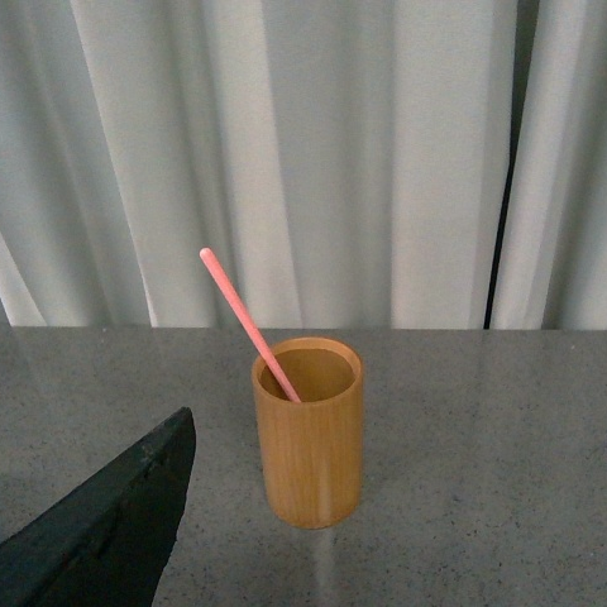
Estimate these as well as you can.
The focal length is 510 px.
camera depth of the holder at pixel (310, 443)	34.0 centimeters
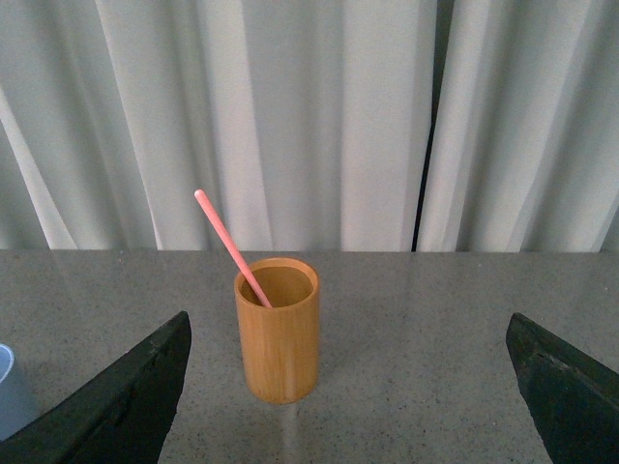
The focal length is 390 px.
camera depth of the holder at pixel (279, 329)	33.5 centimeters
